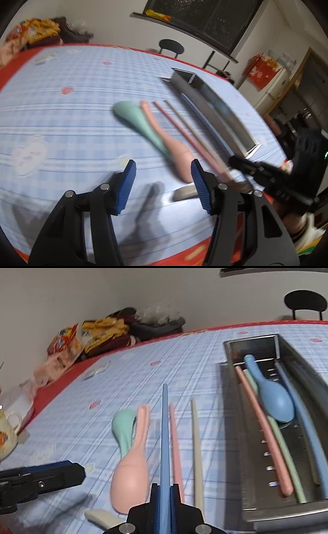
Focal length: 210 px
Give the depth of the cream utensil located at 101,516 relative to the camera. Use inches. Leave out the unit. 5.9
Give the depth of the steel tray located at 314,508 relative to the camera. Use inches. Leave out the unit. 2.9
Give the depth of the black chair located at 304,301 relative to the camera. Use inches. Leave out the unit. 31.0
Give the depth of the beige chopstick located at 196,455 relative to the camera. Use inches. Leave out the unit. 7.3
Give the depth of the green spoon located at 123,428 relative to the camera. Use inches. Leave out the unit. 10.1
Give the depth of the blue spoon located at 275,401 relative to the camera. Use inches. Leave out the unit. 7.6
depth from camera for the pink spoon located at 131,474
Use inches. Leave out the unit. 6.7
